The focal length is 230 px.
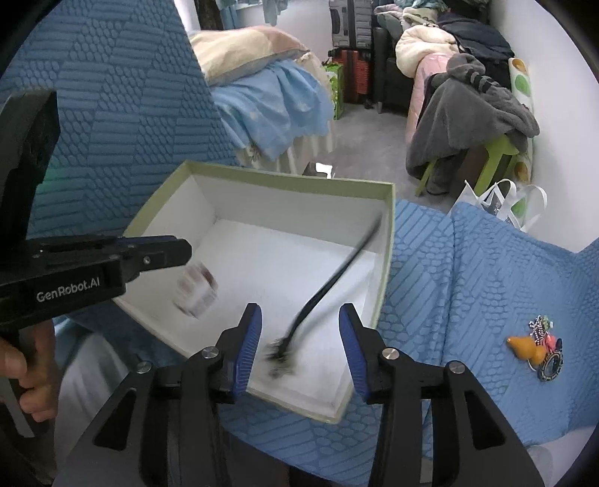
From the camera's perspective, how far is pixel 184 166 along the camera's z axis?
241 mm

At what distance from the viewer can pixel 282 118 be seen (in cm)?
45.1

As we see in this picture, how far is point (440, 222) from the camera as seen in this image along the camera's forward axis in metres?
0.278

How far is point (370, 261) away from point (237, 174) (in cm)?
17.5

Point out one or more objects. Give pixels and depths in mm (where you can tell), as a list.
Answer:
- red bead bracelet (197,287)
- black hairpin (330,281): 248 mm
- blue cover (468,281): 225 mm
- open box (388,240): 158 mm

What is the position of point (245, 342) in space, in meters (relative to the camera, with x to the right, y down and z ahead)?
(-0.021, 0.038, 0.087)

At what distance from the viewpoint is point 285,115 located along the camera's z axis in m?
0.455

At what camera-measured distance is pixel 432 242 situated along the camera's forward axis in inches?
10.35

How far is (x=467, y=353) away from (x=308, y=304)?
0.629ft

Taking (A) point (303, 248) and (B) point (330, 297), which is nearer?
(B) point (330, 297)

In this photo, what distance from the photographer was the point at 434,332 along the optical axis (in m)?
0.200

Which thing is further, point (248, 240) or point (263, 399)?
point (248, 240)

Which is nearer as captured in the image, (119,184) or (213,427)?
(213,427)

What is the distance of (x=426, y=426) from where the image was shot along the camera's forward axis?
150 mm

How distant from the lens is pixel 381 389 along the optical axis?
0.062 metres

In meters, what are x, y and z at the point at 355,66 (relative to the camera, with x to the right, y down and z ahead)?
(0.376, -1.172, 1.089)

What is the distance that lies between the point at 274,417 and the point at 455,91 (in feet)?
2.800

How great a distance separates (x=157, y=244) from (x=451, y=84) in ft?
2.733
